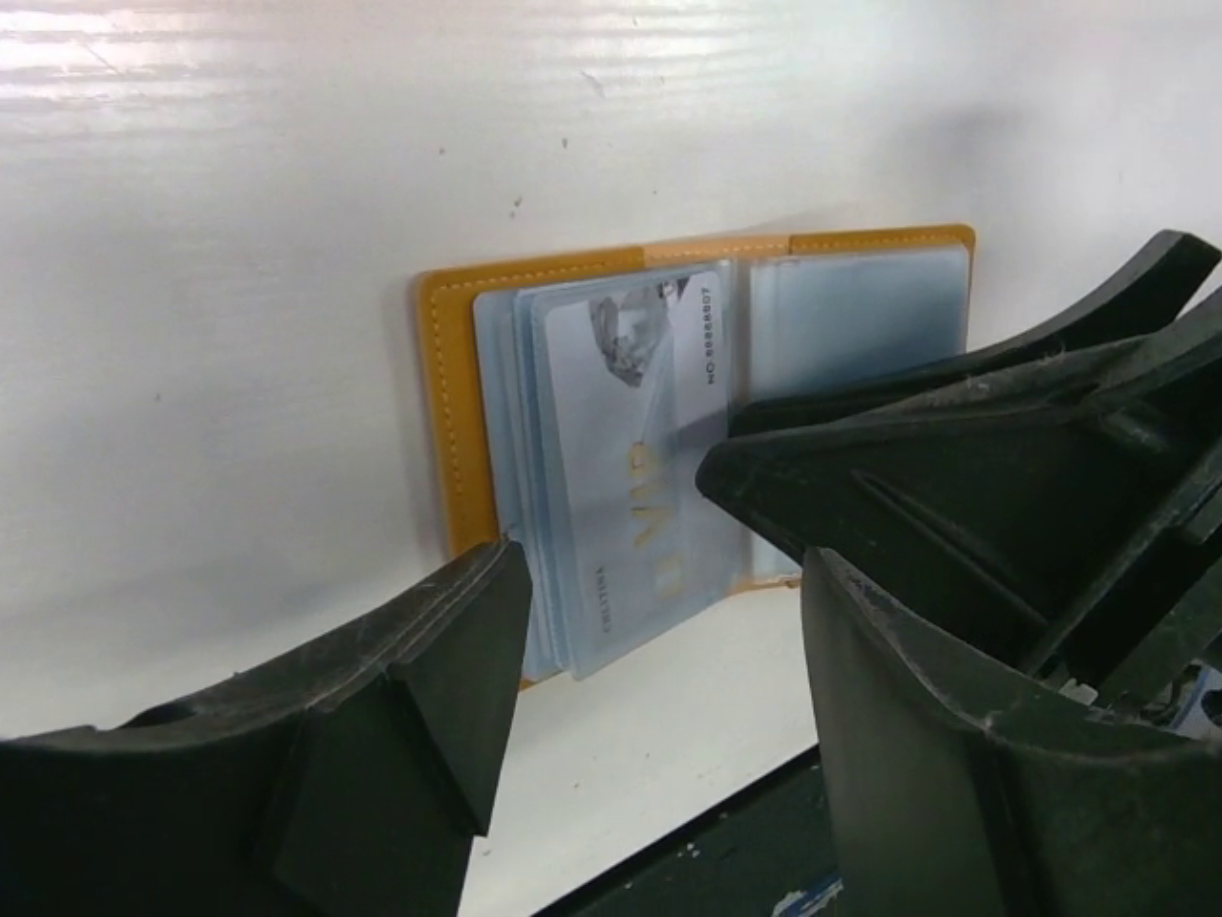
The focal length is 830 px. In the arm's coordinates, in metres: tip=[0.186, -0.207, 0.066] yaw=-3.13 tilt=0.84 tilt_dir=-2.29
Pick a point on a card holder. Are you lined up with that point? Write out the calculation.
Card holder: pixel (449, 413)
Going straight down, the gripper lands at: (529, 484)
Gap right in the image ~ -0.016 m
Gap up in the image ~ 0.018 m
Image right, in the arm's axes = (cos(yaw), sin(yaw)) = (cos(-3.13), sin(-3.13)) = (-1.000, -0.012)
Image up, in the arm's axes = (-sin(yaw), cos(yaw)) = (0.012, -1.000)
Move = gap right * image right + gap up * image up = -0.016 * (-1.000, -0.012) + 0.018 * (0.012, -1.000) = (0.016, -0.018) m
Goal = tip + move = (0.186, -0.207) + (0.016, -0.018) = (0.202, -0.225) m
Distance to move = sqrt(0.016**2 + (-0.018)**2) = 0.024 m
Lined up (within 0.02 m)? 0.024 >= 0.02, so no
